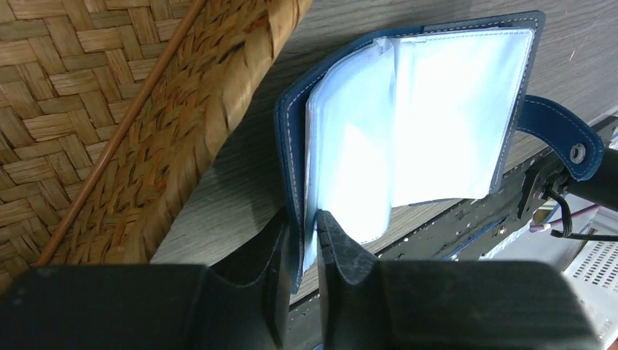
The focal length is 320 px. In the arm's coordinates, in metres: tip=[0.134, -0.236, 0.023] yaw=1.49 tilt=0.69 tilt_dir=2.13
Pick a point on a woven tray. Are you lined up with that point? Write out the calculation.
Woven tray: pixel (95, 192)
Where the gripper would land, going straight down: (290, 204)
Gap right in the picture: about -0.075 m
Gap up in the picture: about 0.034 m
Picture right, in the arm's axes = (cos(yaw), sin(yaw)) = (cos(1.49), sin(1.49)) = (0.081, 0.997)
Picture up, in the arm's axes = (-sin(yaw), cos(yaw)) = (-0.997, 0.081)
Move = gap right * picture right + gap up * picture up = -0.075 * (0.081, 0.997) + 0.034 * (-0.997, 0.081) = (-0.040, -0.072) m
Goal = tip + move = (0.134, -0.236) + (-0.040, -0.072) = (0.094, -0.308) m
Length of the move = sqrt((-0.040)^2 + (-0.072)^2) = 0.082 m
Lined up (within 0.02 m)? 0.082 >= 0.02, so no
